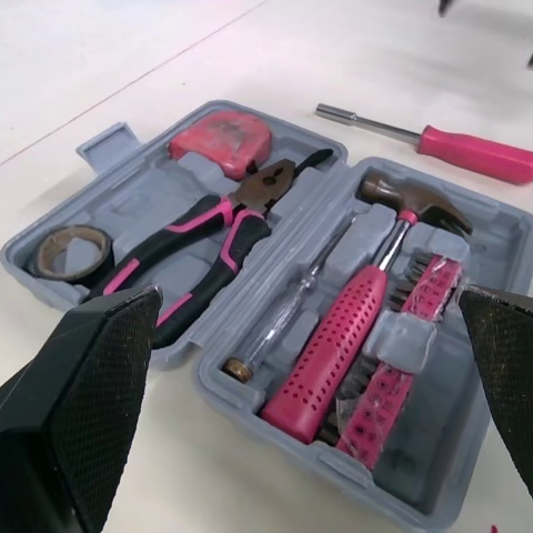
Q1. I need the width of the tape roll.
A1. 42 mm.

